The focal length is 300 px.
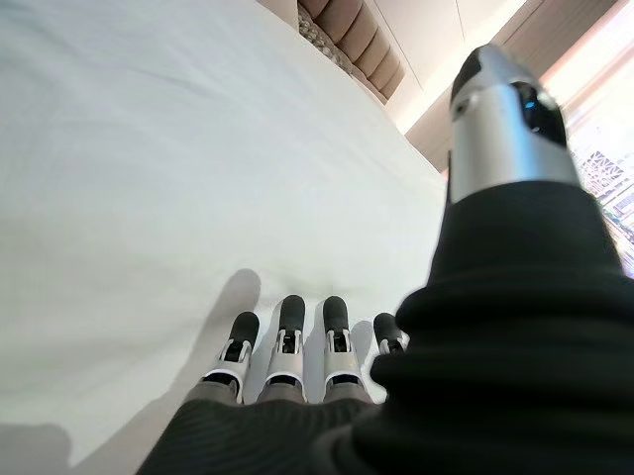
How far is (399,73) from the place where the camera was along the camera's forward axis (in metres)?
2.03

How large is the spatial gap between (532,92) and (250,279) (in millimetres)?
121

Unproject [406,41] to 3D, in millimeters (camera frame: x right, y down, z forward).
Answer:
(593, -1317, 2032)

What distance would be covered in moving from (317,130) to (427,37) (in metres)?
2.35

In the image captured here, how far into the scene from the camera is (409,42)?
2058 millimetres

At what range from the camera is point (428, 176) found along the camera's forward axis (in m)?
0.41

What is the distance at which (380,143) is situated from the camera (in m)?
0.38

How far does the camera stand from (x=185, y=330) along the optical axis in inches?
4.76

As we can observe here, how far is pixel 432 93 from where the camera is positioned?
2.72 metres

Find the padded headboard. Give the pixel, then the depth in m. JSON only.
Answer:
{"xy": [347, 25], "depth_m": 1.465}

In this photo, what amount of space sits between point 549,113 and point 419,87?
2.88 metres

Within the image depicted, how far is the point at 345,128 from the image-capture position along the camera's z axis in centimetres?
34.0

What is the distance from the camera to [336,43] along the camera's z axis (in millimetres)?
1502

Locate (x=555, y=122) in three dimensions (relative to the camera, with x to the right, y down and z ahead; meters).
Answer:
(0.050, -0.025, 0.064)
